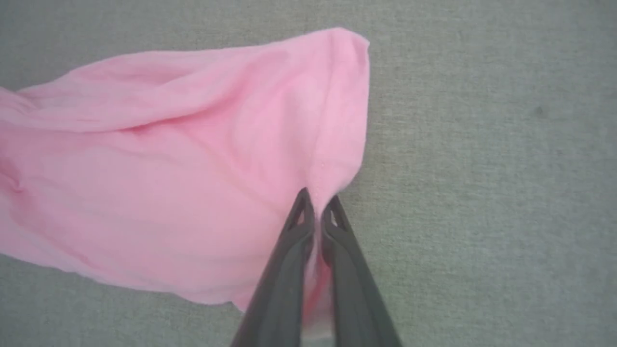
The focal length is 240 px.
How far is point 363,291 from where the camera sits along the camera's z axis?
0.198 ft

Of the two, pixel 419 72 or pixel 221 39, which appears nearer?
pixel 419 72

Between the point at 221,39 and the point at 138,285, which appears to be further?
the point at 221,39

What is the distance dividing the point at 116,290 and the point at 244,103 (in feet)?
0.440

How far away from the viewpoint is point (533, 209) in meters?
0.116

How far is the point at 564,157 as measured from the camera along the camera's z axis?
11.8 centimetres

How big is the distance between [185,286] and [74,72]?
167 mm

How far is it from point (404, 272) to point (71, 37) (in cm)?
29.3

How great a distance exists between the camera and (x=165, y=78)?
14.5 cm

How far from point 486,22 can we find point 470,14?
0.033 feet

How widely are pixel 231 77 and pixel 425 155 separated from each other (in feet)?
0.381

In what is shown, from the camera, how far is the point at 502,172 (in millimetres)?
120

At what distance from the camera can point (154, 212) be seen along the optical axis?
12.7 cm

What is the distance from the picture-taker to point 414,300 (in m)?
0.115

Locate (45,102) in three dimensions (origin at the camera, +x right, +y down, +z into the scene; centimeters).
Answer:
(-18.2, -4.8, 15.3)

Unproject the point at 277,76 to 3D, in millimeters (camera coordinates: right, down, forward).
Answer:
(-17, -53, 129)

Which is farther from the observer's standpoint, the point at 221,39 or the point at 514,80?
the point at 221,39

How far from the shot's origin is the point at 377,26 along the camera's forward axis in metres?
0.144

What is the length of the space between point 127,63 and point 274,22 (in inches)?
3.90

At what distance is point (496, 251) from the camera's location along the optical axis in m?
0.114

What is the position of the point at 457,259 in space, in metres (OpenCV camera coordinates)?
(0.074, 0.043, 0.116)
